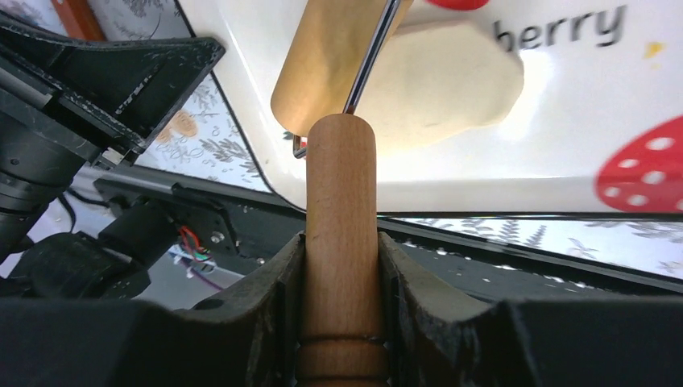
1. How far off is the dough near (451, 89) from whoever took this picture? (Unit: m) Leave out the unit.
0.198
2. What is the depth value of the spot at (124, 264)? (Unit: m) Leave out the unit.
0.329
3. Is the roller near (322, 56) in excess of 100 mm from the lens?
Yes
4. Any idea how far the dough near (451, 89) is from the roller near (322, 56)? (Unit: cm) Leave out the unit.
7.9
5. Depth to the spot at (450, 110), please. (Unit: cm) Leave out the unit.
20.5
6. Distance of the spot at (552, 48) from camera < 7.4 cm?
No
